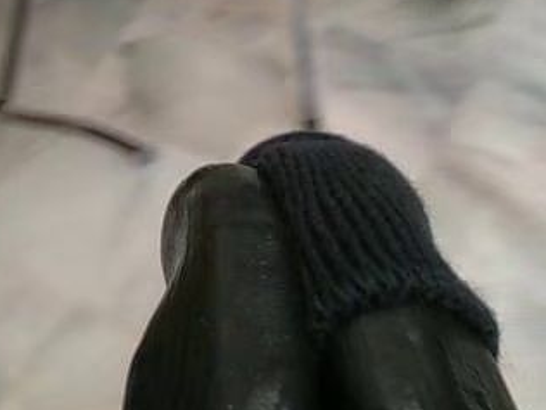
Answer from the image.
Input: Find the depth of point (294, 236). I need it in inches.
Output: 2.9 in
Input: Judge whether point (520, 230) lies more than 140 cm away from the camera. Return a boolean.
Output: false
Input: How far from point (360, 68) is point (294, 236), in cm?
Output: 106.1 cm
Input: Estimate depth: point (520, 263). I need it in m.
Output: 0.913 m
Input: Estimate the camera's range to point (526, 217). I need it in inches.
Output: 37.1 in
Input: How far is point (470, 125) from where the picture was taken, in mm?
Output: 1022 mm
